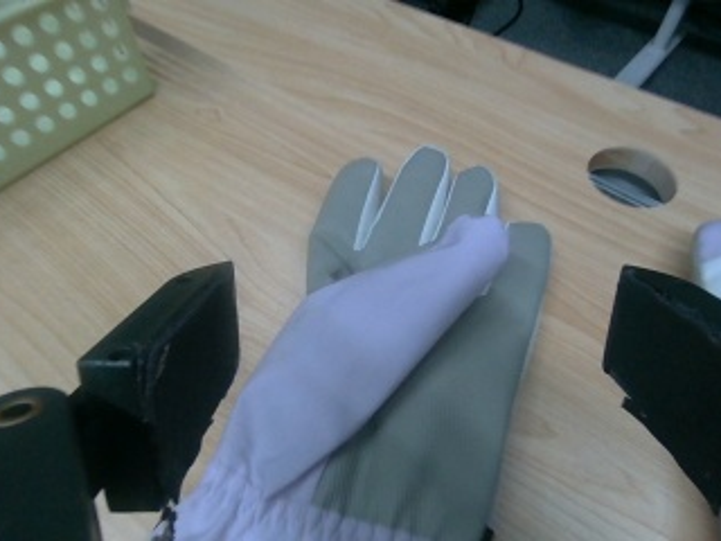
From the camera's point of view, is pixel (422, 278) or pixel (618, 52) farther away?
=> pixel (618, 52)
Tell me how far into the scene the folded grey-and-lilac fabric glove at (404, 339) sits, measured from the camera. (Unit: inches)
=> 7.0 inches
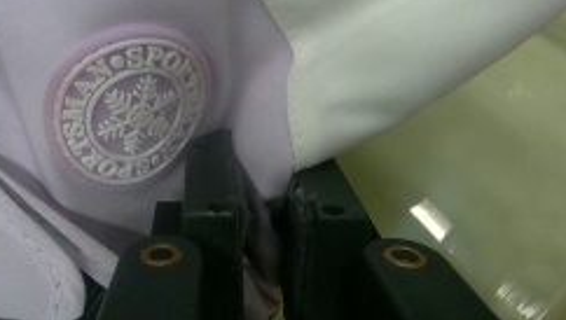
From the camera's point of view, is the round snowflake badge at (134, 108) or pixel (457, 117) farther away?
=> pixel (457, 117)
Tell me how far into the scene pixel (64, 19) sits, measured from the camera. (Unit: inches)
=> 2.8 inches
